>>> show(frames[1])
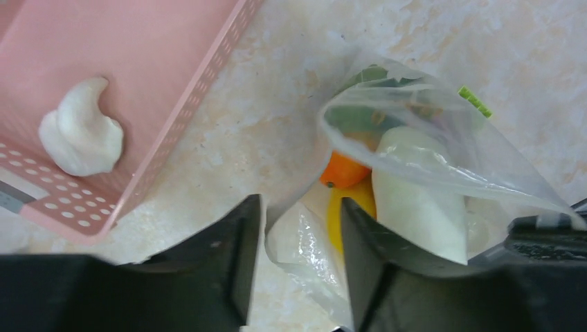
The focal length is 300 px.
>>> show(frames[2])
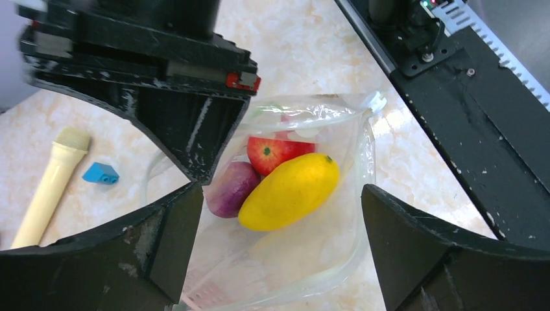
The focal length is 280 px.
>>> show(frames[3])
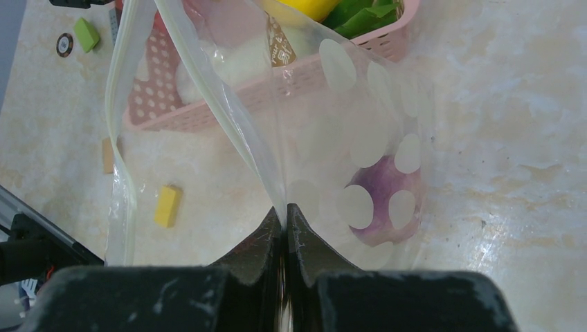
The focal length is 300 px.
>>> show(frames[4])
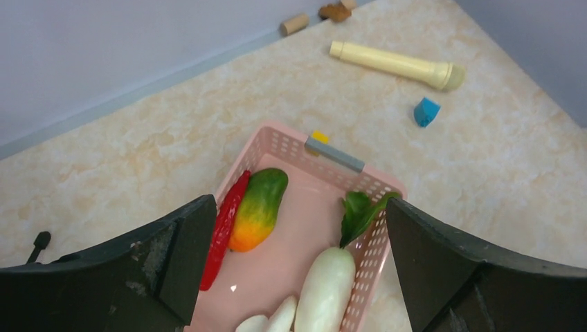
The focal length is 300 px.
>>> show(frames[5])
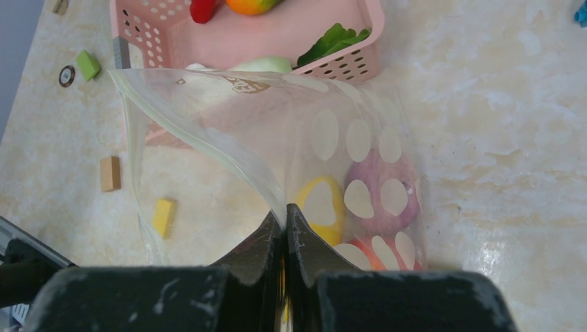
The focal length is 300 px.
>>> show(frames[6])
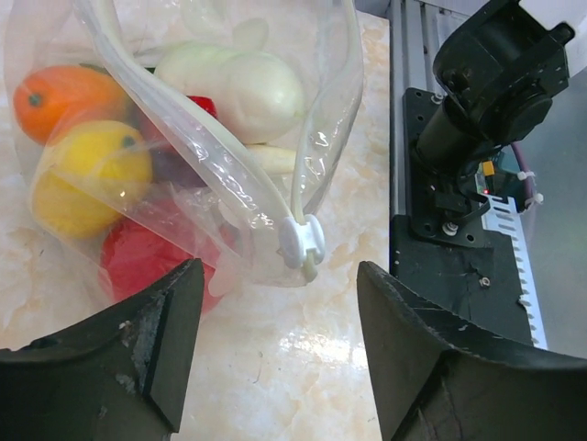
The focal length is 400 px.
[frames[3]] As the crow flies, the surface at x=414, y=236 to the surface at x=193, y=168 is 26.9 cm.
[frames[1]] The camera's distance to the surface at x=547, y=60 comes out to 34.7 cm.
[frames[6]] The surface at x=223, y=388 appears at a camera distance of 25.6 cm.
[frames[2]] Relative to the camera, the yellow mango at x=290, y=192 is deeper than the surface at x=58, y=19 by 15.7 cm.
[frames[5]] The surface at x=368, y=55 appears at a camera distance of 26.9 cm.
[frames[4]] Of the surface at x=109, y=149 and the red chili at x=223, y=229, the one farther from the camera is the surface at x=109, y=149.
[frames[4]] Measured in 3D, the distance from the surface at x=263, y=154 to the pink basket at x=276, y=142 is 4.4 cm.
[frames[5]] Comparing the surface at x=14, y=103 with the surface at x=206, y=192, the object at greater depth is the surface at x=14, y=103.
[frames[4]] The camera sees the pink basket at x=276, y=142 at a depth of 41.0 cm.
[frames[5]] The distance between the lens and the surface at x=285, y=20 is 36.8 cm.
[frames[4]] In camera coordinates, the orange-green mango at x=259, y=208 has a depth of 37.8 cm.
